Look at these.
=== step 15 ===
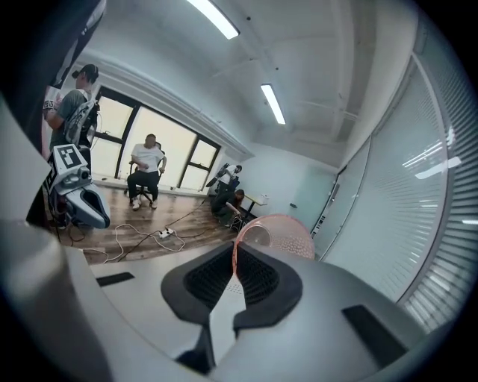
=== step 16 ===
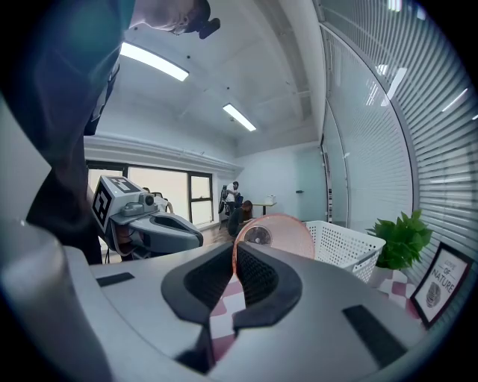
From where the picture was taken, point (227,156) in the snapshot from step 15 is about 3.8 meters away.
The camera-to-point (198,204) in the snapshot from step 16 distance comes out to 3.6 meters.
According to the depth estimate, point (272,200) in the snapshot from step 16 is 2.9 meters from the camera.
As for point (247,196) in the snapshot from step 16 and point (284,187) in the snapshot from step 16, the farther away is point (247,196) in the snapshot from step 16.
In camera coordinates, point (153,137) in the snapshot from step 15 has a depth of 1.6 meters.
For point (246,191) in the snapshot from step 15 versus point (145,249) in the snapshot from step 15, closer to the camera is point (145,249) in the snapshot from step 15.
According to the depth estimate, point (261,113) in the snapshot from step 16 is 3.1 meters from the camera.
